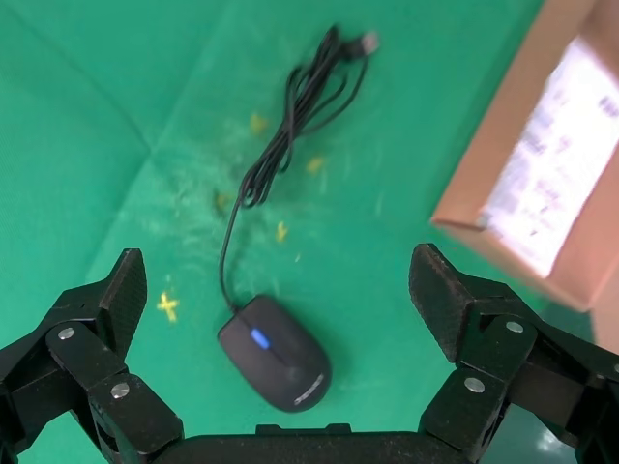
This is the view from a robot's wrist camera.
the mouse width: 5.9 cm.
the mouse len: 9.4 cm.
